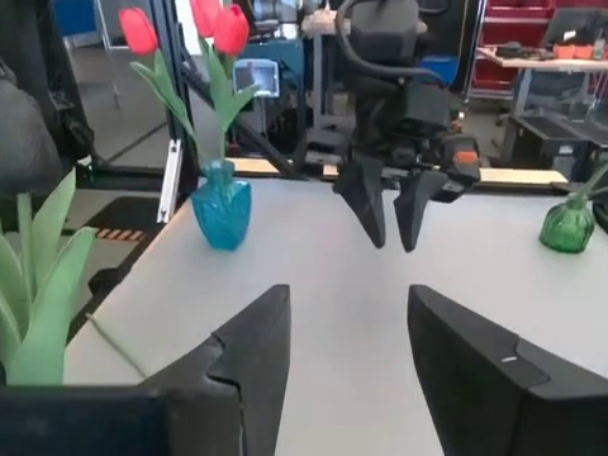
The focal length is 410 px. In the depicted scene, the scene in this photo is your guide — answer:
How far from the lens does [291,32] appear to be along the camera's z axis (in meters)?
2.60

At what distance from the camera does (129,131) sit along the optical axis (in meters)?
3.55

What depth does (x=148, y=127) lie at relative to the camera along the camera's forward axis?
142.98 inches

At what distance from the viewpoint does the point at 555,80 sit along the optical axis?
133.21 inches

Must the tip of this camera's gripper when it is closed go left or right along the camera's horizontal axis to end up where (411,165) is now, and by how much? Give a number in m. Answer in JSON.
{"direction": "right", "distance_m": 0.089}

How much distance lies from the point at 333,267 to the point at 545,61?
2.90m

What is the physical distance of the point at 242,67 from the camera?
2.67 metres

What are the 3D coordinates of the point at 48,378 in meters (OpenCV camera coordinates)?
(-0.105, 0.062, 0.169)

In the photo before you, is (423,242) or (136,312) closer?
(136,312)

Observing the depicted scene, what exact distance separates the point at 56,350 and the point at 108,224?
58.5cm

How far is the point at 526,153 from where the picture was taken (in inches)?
87.19

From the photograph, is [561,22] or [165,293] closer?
[165,293]

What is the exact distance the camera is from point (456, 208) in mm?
725

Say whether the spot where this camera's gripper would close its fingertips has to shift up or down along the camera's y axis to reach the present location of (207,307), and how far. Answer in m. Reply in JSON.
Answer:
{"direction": "down", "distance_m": 0.079}

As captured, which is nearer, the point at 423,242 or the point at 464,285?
the point at 464,285

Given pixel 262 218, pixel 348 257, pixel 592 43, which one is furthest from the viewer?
pixel 592 43

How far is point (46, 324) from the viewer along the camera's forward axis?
0.16m

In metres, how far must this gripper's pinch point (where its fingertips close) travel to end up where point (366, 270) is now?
0.47

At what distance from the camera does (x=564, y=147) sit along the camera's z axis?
6.607ft

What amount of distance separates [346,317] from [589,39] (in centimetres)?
345.7

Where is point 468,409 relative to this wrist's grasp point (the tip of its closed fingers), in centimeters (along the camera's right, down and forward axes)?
(1.7, 1.4, -3.6)

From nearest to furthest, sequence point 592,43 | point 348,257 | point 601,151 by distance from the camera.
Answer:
point 348,257 → point 601,151 → point 592,43

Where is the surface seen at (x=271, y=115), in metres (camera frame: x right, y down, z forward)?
(-0.234, -0.811, 2.974)

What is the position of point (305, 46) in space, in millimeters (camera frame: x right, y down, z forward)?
(12, -1168, 2629)

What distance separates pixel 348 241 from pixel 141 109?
3.95 metres

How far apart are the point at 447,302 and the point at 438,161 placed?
327mm

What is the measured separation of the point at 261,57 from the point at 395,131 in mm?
2508
